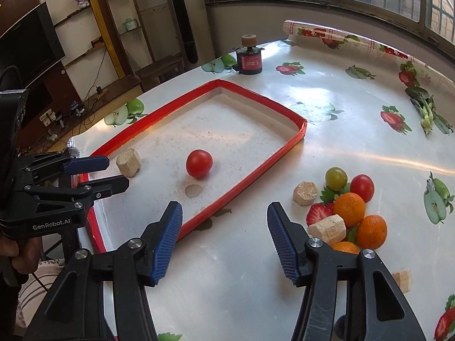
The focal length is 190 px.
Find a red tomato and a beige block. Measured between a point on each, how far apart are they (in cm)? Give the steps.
Red tomato: pixel (199, 163), depth ≈ 22.6 cm
Beige block: pixel (128, 160), depth ≈ 24.1 cm
Offset in the image plane ≈ 10.1 cm
Depth offset = 24.1 − 22.6 = 1.5 cm
Distance = √(offset in the image plane² + depth offset²) = √(10.1² + 1.5²) = 10.2 cm
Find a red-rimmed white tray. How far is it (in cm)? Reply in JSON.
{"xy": [250, 178], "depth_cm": 20.1}
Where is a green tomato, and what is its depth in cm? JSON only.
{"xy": [336, 178], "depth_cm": 18.9}
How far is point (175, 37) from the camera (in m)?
1.834
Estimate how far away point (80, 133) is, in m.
1.412
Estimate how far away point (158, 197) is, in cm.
23.0
